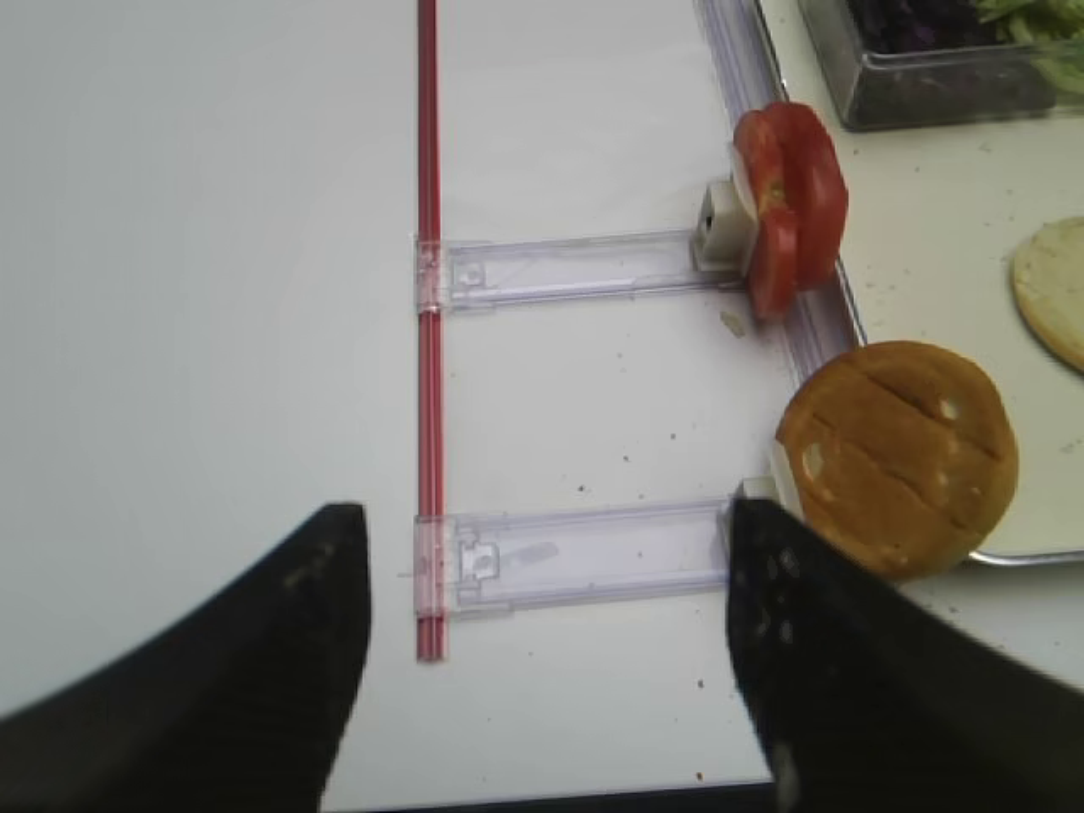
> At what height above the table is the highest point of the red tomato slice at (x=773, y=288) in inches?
Roughly 2.3 inches.
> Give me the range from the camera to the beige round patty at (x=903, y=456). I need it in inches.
Roughly 11.4 inches.
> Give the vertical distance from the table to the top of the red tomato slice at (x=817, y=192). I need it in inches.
Roughly 2.8 inches.
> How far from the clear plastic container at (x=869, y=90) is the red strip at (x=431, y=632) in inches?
Roughly 12.7 inches.
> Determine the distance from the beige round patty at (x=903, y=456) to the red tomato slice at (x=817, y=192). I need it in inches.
Roughly 4.3 inches.
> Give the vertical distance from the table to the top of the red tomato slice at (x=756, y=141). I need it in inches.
Roughly 2.4 inches.
